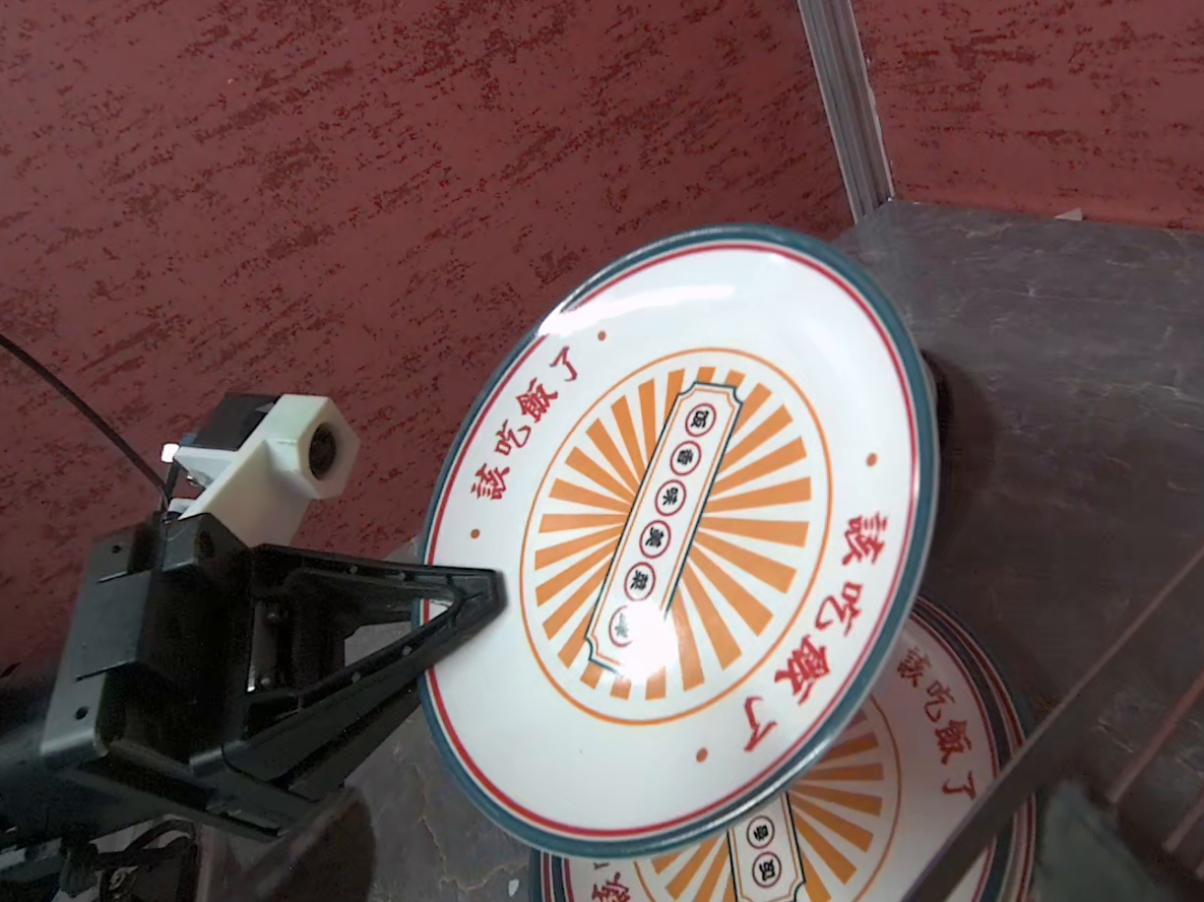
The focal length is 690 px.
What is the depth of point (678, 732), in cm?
17.8
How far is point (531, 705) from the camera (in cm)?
20.5
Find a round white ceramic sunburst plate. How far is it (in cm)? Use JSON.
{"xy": [686, 484], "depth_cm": 21.2}
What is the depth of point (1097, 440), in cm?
36.7
